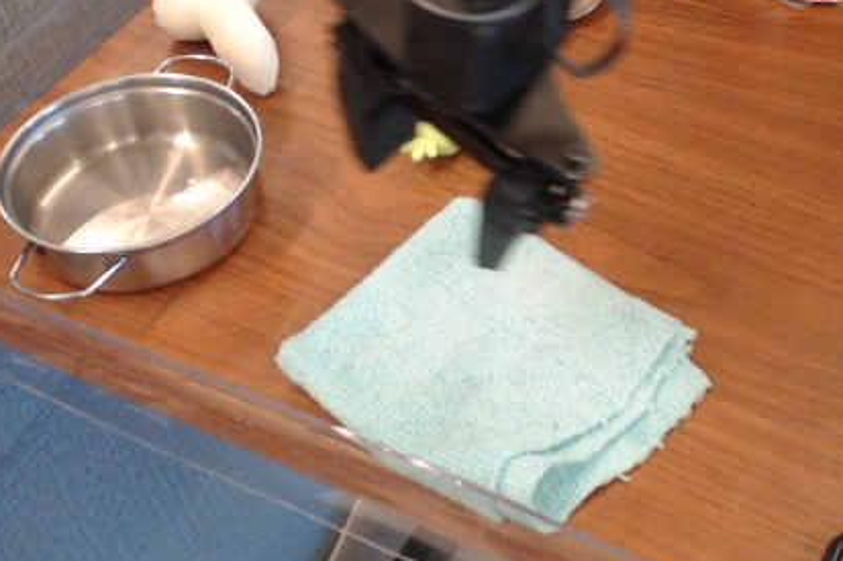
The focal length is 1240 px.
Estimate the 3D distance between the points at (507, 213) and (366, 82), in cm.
6.0
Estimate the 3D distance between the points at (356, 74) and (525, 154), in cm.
6.1
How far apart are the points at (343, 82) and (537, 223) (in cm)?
7.8
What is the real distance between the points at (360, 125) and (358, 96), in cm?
1.5
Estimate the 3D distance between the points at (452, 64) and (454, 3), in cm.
2.9
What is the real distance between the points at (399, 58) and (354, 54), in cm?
2.4
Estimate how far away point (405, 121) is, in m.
0.420
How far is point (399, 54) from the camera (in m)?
0.366
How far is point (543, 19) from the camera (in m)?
0.355
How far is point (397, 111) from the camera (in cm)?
41.1
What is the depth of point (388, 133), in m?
0.416
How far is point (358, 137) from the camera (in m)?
0.409
